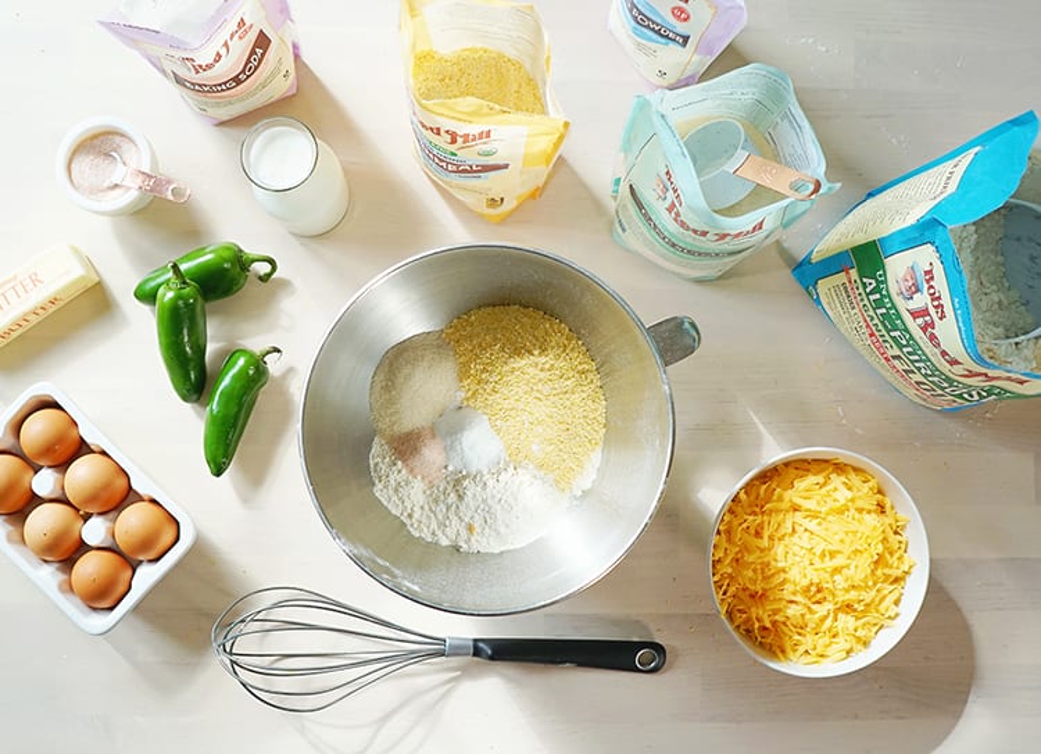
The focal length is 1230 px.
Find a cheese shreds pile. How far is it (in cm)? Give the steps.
Position in the image: (811, 560)
Edges: (790, 661), (832, 461)
Size in pixels = √((832 − 790)² + (661 − 461)²) = 204 px
Actual size ≈ 13.1 cm
Depth = focal length × actual size / size in pixels = 1230 × 13.1 / 204 = 79.0 cm
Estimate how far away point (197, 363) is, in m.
0.825
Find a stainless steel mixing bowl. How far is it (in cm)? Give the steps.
Position in the image: (432, 310)
Edges: (304, 471), (696, 346)
Size in pixels = √((696 − 304)² + (471 − 346)²) = 411 px
Actual size ≈ 26.0 cm
Depth = focal length × actual size / size in pixels = 1230 × 26.0 / 411 = 77.8 cm
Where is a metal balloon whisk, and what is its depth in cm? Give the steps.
Position in the image: (369, 649)
Edges: (215, 644), (661, 657)
Size in pixels = √((661 − 215)² + (657 − 644)²) = 446 px
Actual size ≈ 30.3 cm
Depth = focal length × actual size / size in pixels = 1230 × 30.3 / 446 = 83.6 cm
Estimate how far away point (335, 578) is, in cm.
83.7
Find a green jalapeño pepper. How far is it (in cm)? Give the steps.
Position in the image: (208, 271)
Edges: (133, 289), (274, 260)
Size in pixels = √((274 − 133)² + (289 − 260)²) = 144 px
Actual size ≈ 9.5 cm
Depth = focal length × actual size / size in pixels = 1230 × 9.5 / 144 = 81.1 cm
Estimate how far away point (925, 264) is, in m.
0.722
